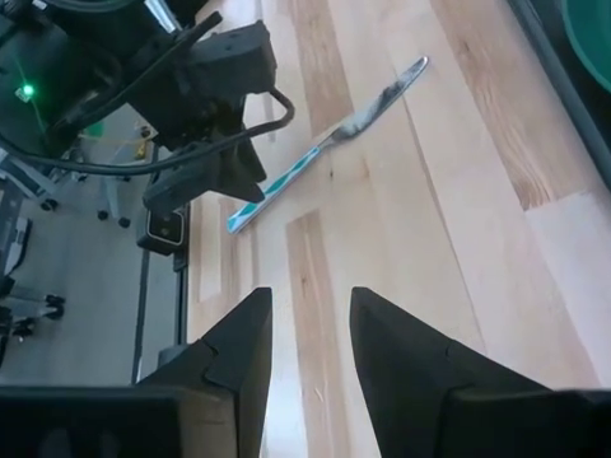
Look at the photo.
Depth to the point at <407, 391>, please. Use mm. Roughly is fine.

73

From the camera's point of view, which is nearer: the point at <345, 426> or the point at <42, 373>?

point at <345, 426>

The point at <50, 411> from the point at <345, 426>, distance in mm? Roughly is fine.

268

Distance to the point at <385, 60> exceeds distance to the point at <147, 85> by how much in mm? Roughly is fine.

96

